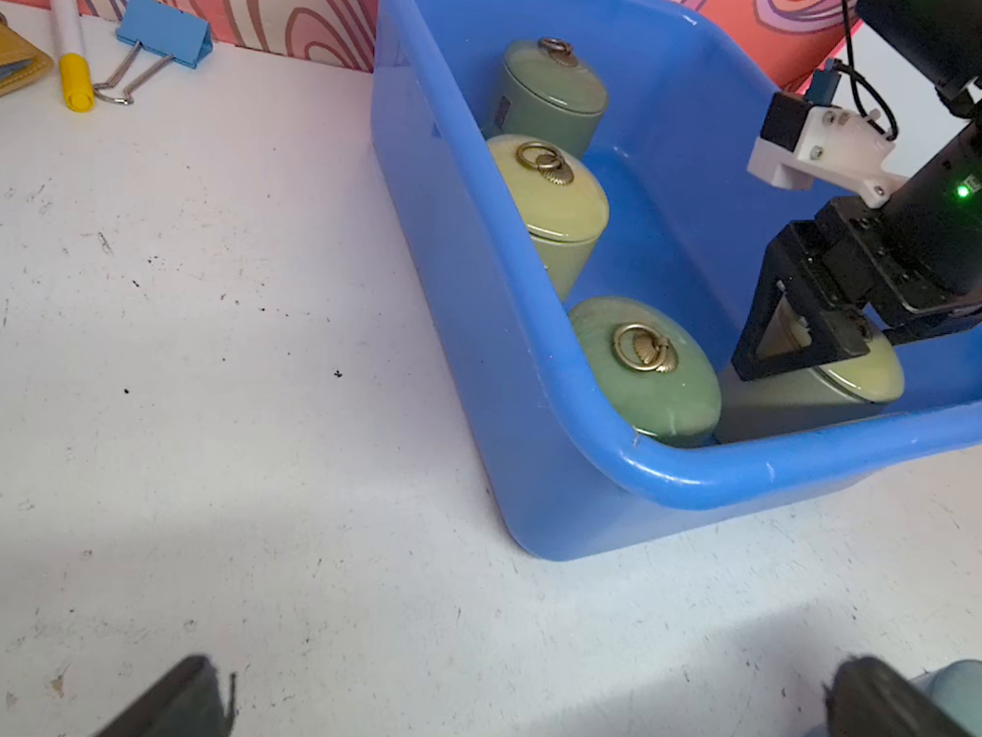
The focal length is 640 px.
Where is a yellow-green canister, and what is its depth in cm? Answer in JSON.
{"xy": [551, 104], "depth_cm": 42.3}
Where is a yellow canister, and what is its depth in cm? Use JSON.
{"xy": [556, 191], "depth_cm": 33.0}
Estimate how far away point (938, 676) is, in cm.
24.7
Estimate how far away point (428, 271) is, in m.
0.366
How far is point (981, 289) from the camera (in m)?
0.292
